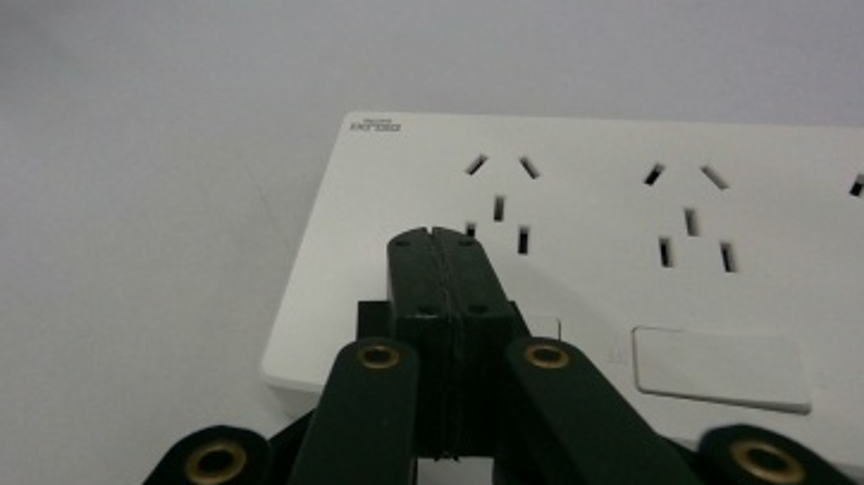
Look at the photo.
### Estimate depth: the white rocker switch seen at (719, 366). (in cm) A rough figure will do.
Roughly 10 cm.

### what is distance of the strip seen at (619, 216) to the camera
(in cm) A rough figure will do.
About 12 cm from the camera.

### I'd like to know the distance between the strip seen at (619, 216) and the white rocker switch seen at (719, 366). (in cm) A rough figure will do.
Approximately 4 cm.

